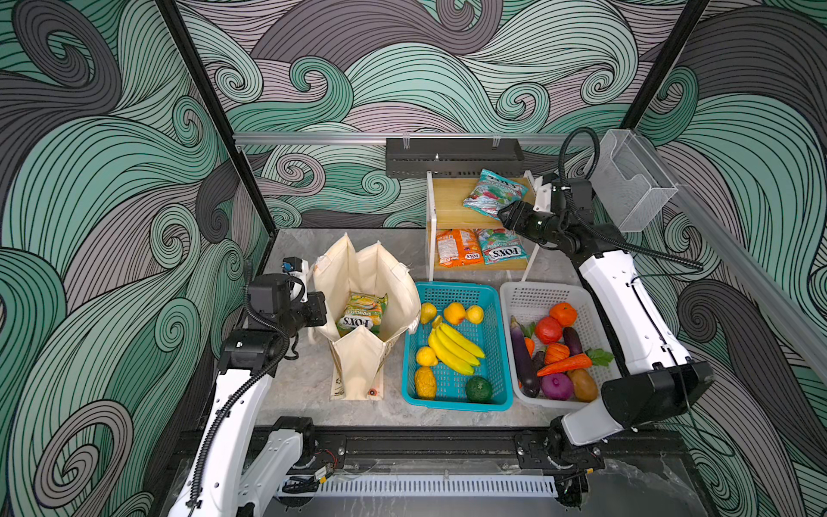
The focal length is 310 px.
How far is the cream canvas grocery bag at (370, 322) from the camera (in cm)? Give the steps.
Real size ~ 41.9 cm
Edge pixels: (360, 244), (379, 400)
Size in pixels = sqrt((379 - 360)**2 + (400 - 244)**2) = 157 px
Depth = focal length * real size / size in pixels = 310 * 41.9 / 157 = 82.7 cm
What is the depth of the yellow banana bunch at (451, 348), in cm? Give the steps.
Real size ~ 9.4 cm
Edge pixels: (440, 361), (462, 336)
Size in pixels = sqrt((462 - 440)**2 + (361 - 336)**2) = 33 px
Depth = focal length * real size / size in pixels = 310 * 9.4 / 33 = 88.3 cm
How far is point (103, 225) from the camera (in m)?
0.581
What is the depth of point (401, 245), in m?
1.196
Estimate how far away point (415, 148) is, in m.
0.968
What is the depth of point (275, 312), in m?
0.517
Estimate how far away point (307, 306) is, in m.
0.632
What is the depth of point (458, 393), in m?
0.842
